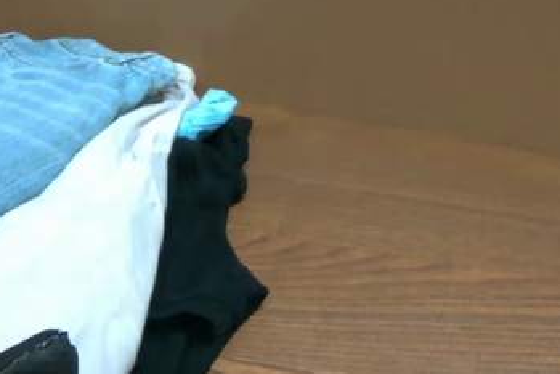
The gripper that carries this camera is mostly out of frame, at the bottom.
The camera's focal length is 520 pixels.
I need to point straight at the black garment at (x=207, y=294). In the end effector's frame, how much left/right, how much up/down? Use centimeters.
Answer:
The in-plane displacement from the gripper axis to the black garment at (x=207, y=294) amounts to 7.2 cm left and 12.5 cm down.
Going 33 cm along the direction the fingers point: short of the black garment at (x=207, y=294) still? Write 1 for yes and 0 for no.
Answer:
0
